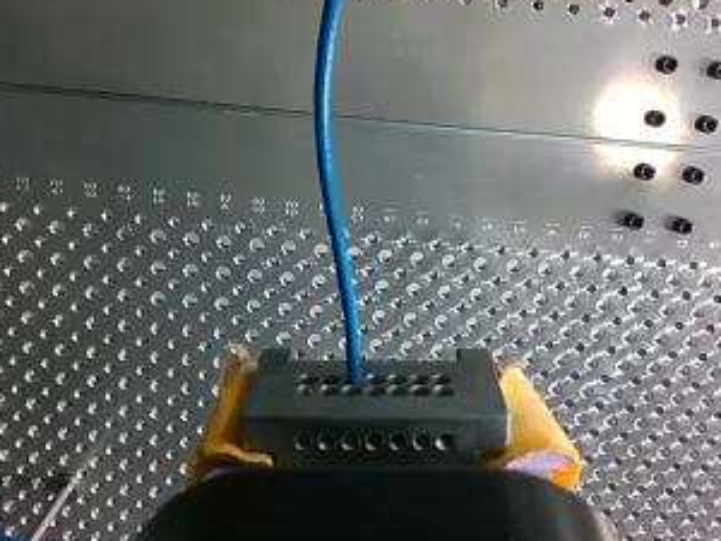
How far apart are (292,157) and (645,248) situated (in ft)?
0.732

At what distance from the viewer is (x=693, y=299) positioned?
456 mm

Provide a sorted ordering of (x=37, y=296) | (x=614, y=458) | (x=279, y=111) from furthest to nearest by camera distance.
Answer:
(x=614, y=458), (x=37, y=296), (x=279, y=111)

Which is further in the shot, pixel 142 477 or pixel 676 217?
pixel 142 477

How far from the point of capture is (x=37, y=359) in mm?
466

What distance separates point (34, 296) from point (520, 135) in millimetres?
313

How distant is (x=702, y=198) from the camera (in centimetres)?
43.8

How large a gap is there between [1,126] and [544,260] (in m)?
0.332

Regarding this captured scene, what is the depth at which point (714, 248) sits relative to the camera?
17.59 inches

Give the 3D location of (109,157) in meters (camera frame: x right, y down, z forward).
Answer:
(-0.148, -0.066, 0.431)

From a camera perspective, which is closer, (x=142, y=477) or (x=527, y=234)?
(x=527, y=234)

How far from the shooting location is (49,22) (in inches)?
16.13

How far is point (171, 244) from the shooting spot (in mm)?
445

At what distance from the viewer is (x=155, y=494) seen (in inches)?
19.50

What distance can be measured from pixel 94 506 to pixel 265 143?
278mm

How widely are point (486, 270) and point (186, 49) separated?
219 millimetres

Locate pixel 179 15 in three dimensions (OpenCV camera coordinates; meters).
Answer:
(-0.101, -0.141, 0.408)

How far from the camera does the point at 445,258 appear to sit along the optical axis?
0.452m

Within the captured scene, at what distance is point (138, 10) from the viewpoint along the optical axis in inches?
16.06

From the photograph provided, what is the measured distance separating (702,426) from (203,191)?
0.361 m

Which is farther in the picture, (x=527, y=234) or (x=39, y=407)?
(x=39, y=407)

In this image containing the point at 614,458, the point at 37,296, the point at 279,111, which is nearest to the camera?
the point at 279,111

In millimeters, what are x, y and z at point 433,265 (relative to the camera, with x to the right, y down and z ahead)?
(46, -3, 449)
